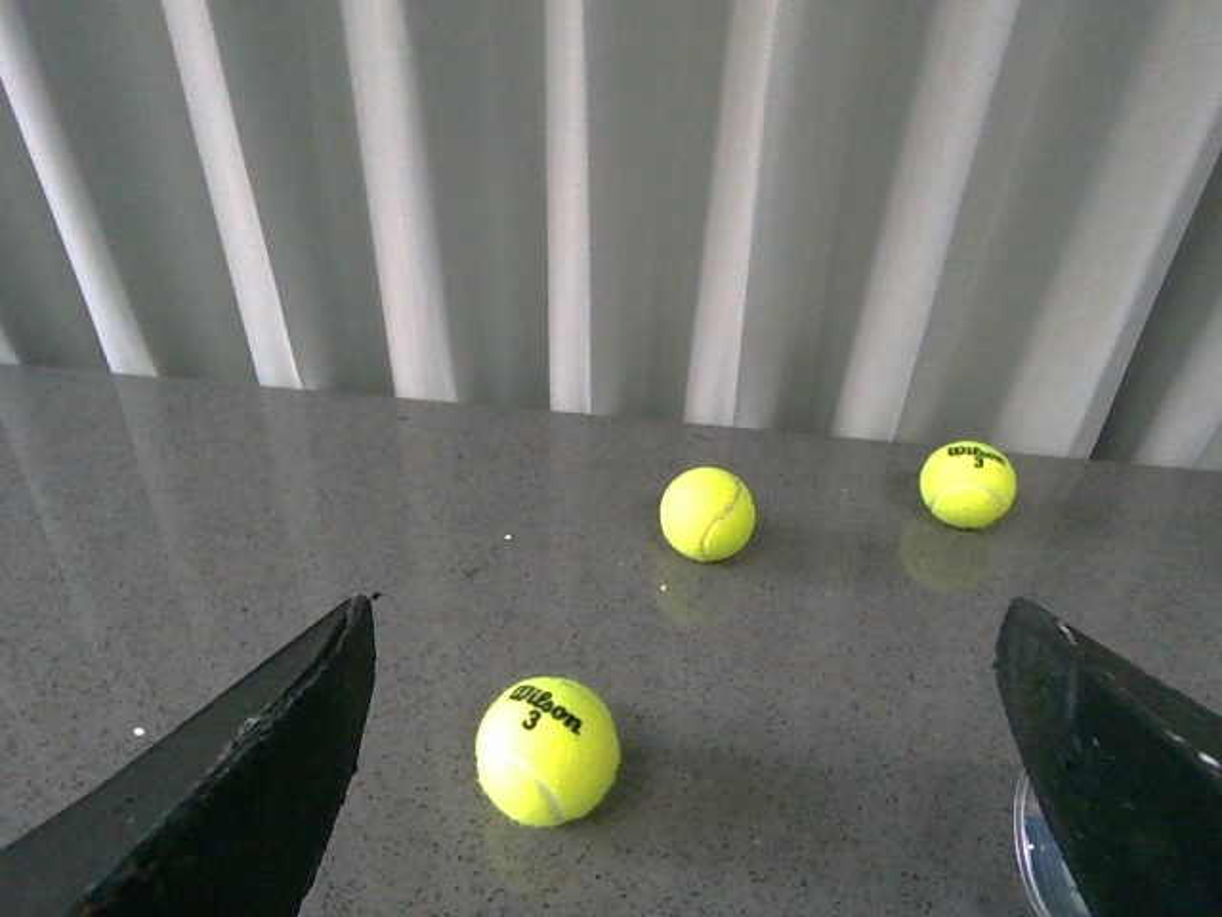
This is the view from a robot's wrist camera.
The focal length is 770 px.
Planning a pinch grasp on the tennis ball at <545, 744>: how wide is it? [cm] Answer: Looks like 6.6 centimeters.
